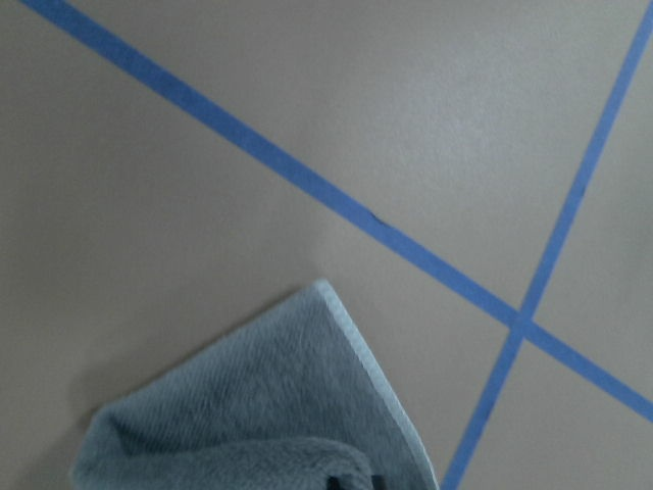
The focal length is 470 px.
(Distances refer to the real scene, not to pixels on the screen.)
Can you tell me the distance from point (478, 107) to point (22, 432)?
247 millimetres

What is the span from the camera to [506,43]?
0.250 metres

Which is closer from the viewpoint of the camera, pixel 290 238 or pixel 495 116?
pixel 290 238

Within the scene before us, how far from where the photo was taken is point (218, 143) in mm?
201

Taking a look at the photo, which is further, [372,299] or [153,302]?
[372,299]

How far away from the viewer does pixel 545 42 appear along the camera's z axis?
0.847ft

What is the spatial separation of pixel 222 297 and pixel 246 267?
16 mm

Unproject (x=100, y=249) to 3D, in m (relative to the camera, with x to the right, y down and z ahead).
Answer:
(-0.089, 0.001, 0.186)

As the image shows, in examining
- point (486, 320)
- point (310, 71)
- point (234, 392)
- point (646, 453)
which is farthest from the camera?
point (646, 453)

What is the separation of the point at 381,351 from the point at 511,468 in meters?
0.099

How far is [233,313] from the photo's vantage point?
0.662 ft

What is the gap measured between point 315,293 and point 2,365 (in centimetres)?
12.3

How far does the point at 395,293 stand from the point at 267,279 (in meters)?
0.062

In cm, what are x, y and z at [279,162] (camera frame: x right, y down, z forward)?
(-2.1, -3.7, 21.0)

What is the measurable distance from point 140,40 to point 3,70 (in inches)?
2.02

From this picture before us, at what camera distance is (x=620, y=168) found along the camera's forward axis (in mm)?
274

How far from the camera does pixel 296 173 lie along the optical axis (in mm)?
212

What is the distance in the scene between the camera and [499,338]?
0.803 feet

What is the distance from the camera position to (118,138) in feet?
0.620

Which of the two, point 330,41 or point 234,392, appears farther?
point 330,41

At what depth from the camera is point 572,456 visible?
25.9 cm

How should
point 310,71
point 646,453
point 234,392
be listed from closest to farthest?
point 234,392, point 310,71, point 646,453

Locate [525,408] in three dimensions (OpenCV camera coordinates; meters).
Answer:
(0.105, 0.085, 0.250)
